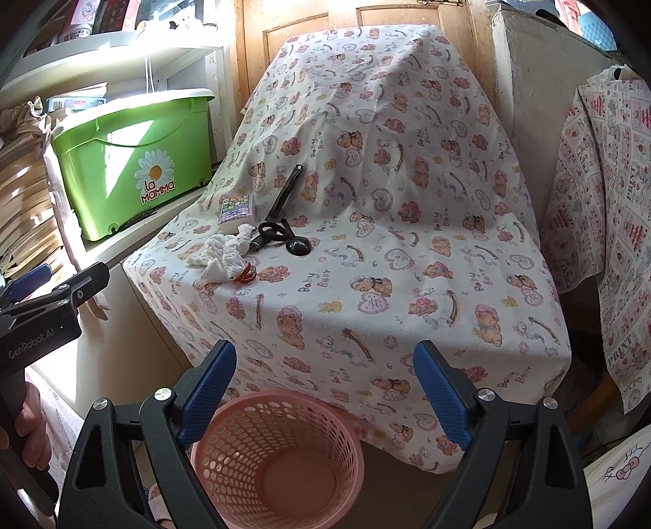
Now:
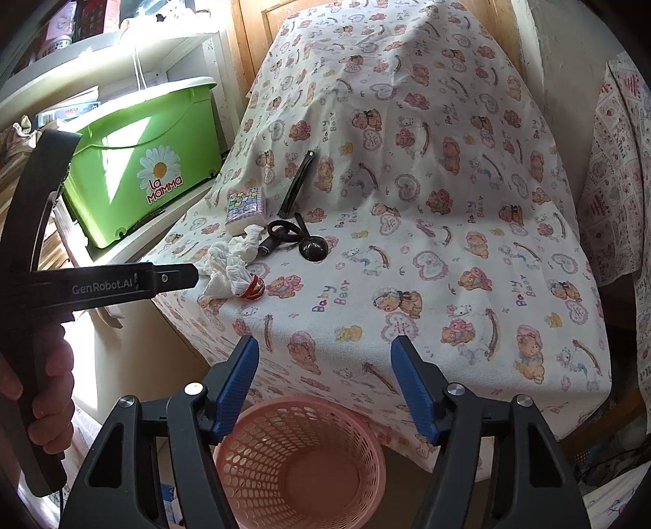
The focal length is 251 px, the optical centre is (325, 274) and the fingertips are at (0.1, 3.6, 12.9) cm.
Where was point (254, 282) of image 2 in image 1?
[247, 268]
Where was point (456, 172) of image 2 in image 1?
[425, 186]
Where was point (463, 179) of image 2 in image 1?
[430, 193]
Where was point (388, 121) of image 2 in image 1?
[368, 142]
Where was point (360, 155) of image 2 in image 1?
[342, 170]
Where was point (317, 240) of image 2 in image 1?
[301, 240]
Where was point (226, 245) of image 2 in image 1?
[222, 238]
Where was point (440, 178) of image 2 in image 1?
[410, 192]
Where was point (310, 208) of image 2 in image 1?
[295, 215]
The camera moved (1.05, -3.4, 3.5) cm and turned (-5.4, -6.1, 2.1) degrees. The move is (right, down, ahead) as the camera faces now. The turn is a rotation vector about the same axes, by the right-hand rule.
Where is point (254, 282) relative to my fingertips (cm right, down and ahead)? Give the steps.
Same point in image 1: (247, 268)
Lens distortion: small
Without the rotation = (247, 268) rotated by (5.4, 6.1, -2.1) degrees = (275, 247)
Shift in y = 247 - 282 = -35 px
Pixels from centre = 247 - 274 = -27 px
Depth = (focal length * move down - pixels from centre * move ahead) / shift = (251 * (-3.4) - (-27) * 3.5) / (-35) = (-853.4 - (-94.5)) / (-35) = -758.9 / (-35) = 21.7 cm
Right of the camera ≈ -6.3 cm
Down from the camera ≈ 0.8 cm
From the fingertips = (right, down, depth) - fingertips = (-6.3, 0.8, 21.7) - (0.1, 3.6, 12.9) = (-6.4, -2.8, 8.8) cm
Would closing now pinch that exact spot? no
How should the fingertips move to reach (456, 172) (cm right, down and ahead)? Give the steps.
Same point in image 1: (425, 186)
Lens distortion: too large to triangulate
Depth ≈ 24.6 cm
Right of the camera ≈ 15.4 cm
Down from the camera ≈ -11.9 cm
From the fingertips = (right, down, depth) - fingertips = (15.4, -11.9, 24.6) - (0.1, 3.6, 12.9) = (15.3, -15.5, 11.7) cm
Would closing now pinch that exact spot? no
